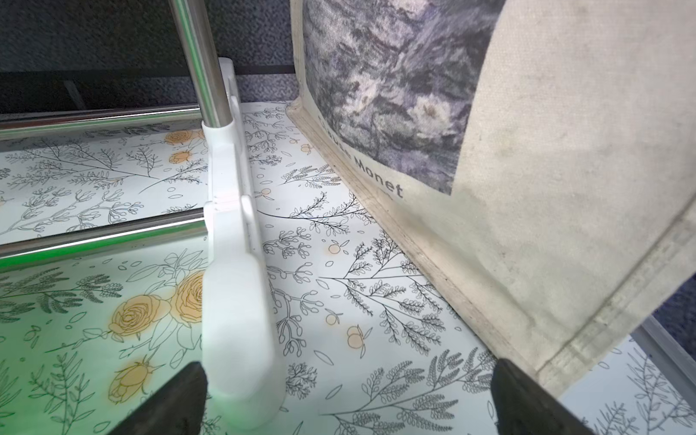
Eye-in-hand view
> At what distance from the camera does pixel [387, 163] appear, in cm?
Looks like 19.4 centimetres.
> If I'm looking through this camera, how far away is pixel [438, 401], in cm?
It's about 16.2 centimetres away.
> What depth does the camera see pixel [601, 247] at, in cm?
Around 13.4 centimetres.
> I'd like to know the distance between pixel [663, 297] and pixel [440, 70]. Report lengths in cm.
About 13.6 centimetres, straight-line.
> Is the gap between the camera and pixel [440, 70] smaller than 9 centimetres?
no
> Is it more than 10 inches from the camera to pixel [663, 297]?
no
